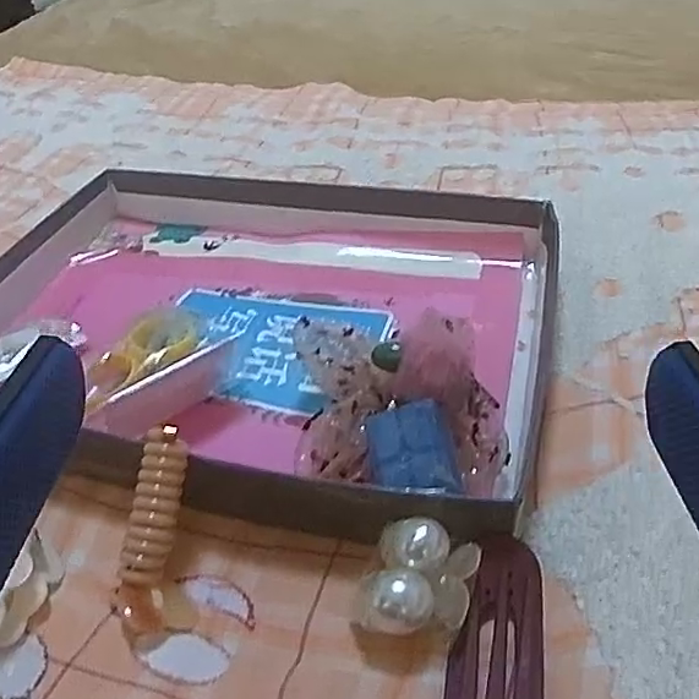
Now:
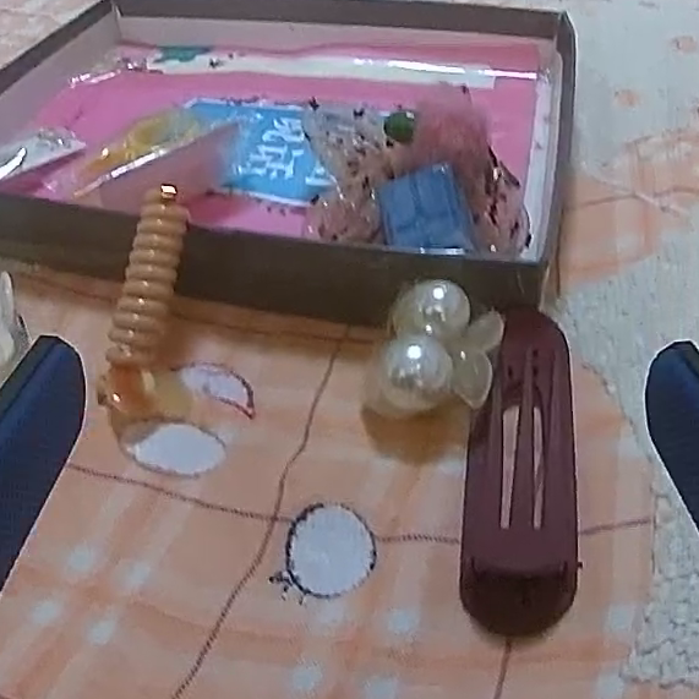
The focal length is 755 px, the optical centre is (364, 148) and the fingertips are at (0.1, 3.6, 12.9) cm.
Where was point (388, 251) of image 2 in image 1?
[375, 489]
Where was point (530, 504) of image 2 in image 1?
out of view
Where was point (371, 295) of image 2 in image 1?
[360, 522]
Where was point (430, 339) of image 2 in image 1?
[412, 573]
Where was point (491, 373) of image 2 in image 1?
[469, 597]
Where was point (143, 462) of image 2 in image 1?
[156, 669]
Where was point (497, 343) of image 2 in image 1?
[475, 570]
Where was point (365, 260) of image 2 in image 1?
[353, 496]
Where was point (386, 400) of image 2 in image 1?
[373, 624]
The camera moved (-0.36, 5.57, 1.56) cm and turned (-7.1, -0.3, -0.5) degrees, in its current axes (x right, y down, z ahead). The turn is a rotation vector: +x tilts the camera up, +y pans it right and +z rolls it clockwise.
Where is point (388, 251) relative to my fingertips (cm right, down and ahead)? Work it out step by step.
Same point in image 1: (375, 489)
Lens distortion: too large to triangulate
Estimated depth: about 24.5 cm
Right of the camera = (x - centre x) * depth / focal length = (388 - 364) * 24.5 / 755 = 0.8 cm
Down from the camera = (y - centre y) * depth / focal length = (251 - 148) * 24.5 / 755 = 3.3 cm
From the fingertips = (right, down, depth) - fingertips = (0.8, 3.3, 24.5) - (0.1, 3.6, 12.9) = (0.7, -0.3, 11.6) cm
Is that point where the fingertips would close? no
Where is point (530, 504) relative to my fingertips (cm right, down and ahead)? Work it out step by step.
Same point in image 1: out of view, so can't triangulate
Estimated depth: about 18.6 cm
Right of the camera: about 4.5 cm
Down from the camera: about 9.7 cm
From the fingertips = (right, down, depth) - fingertips = (4.5, 9.7, 18.6) - (0.1, 3.6, 12.9) = (4.4, 6.1, 5.7) cm
Is that point where the fingertips would close? no
